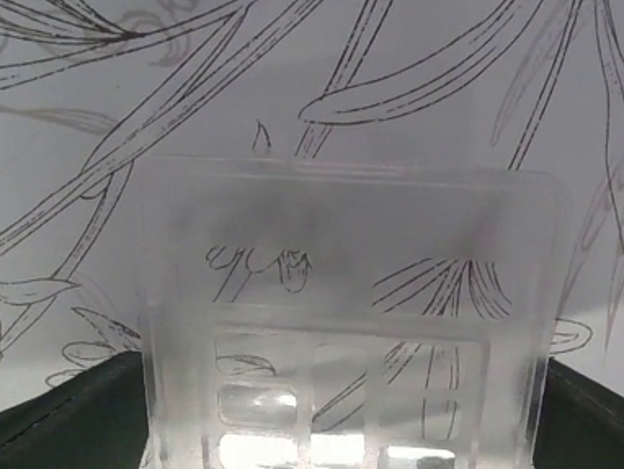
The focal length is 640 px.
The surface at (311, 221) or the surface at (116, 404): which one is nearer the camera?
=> surface at (116, 404)
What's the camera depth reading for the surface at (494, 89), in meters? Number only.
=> 0.143
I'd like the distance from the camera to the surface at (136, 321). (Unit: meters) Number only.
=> 0.153
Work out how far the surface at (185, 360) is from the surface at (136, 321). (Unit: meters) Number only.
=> 0.018
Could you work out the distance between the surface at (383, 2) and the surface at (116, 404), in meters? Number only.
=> 0.098
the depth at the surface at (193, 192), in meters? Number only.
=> 0.145
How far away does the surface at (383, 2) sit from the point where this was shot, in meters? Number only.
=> 0.137
